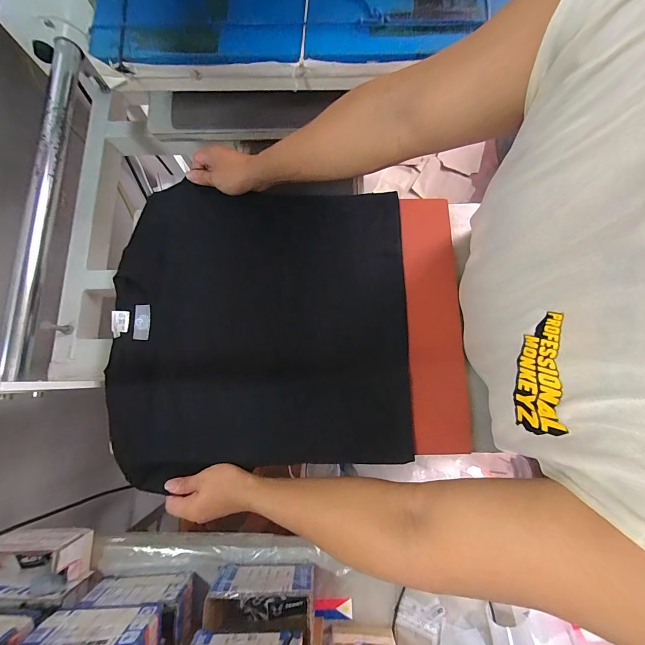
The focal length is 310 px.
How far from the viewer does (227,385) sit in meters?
0.468

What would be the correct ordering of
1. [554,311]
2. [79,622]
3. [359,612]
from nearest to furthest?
[554,311], [79,622], [359,612]

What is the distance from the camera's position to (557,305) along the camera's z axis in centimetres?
22.6

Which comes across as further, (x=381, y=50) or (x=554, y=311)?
(x=381, y=50)

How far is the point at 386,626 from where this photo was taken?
1.685ft

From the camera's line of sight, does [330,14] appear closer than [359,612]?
Yes

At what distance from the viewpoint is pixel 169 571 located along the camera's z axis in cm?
53.4

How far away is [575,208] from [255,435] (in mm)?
442

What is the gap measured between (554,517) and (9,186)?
0.935 metres

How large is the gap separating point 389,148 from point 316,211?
182 mm

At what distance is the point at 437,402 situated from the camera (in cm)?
46.3

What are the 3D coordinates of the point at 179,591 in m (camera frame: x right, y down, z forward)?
(-0.221, 0.418, 0.480)

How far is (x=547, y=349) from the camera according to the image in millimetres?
230

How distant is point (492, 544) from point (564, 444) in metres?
0.088

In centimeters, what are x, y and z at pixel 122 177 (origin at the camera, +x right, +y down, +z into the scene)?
(-58.5, -42.3, 90.3)

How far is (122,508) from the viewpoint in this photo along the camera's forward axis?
31.73 inches

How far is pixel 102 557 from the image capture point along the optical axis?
20.69 inches

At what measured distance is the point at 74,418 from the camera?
0.744 m

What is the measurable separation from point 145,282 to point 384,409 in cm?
42.8

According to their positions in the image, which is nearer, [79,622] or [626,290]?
[626,290]

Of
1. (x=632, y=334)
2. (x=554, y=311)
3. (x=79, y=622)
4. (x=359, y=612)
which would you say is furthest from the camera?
(x=359, y=612)

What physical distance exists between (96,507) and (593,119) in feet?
3.604

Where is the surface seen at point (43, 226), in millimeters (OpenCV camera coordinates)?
(-430, -148, 476)
